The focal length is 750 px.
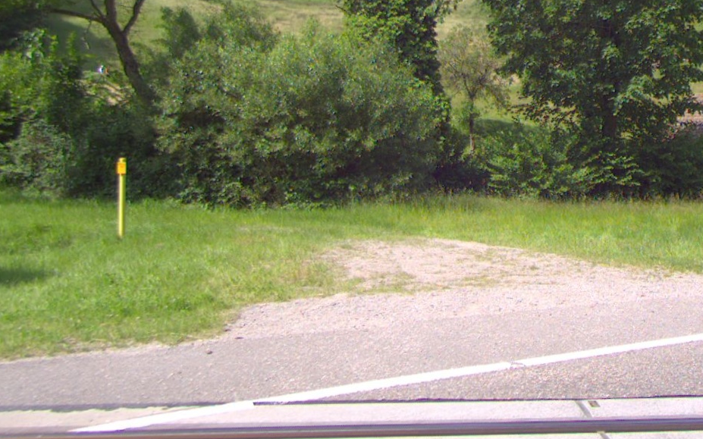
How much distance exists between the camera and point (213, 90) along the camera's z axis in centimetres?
1914

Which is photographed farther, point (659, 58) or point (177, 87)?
point (659, 58)

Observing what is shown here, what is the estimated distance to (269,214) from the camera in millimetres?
17226

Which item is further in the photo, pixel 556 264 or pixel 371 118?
pixel 371 118

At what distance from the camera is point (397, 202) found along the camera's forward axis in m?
17.9

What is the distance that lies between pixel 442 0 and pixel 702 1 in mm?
10169

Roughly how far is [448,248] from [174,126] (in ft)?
48.7

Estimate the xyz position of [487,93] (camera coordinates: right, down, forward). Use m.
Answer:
(13.66, -12.13, 73.72)

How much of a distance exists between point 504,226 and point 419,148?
501 cm

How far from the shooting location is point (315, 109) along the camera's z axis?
19.1 metres

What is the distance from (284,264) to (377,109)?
9.64 meters

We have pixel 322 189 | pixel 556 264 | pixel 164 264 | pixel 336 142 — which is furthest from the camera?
pixel 322 189

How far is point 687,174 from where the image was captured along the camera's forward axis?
2735 centimetres

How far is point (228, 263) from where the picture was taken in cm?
954

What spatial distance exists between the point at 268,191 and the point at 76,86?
12.1m

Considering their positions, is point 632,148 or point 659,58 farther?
point 632,148

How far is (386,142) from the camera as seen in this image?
1907 centimetres

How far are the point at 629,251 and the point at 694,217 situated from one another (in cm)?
1155

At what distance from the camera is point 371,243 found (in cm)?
1114

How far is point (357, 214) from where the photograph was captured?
17.0 metres

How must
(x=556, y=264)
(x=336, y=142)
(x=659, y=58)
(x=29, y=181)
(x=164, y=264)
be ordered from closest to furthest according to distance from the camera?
(x=556, y=264) < (x=164, y=264) < (x=336, y=142) < (x=659, y=58) < (x=29, y=181)

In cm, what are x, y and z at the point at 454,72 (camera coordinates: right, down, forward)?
(842, -1151, 6001)

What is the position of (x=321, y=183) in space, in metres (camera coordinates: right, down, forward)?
(-0.72, -0.89, 19.65)
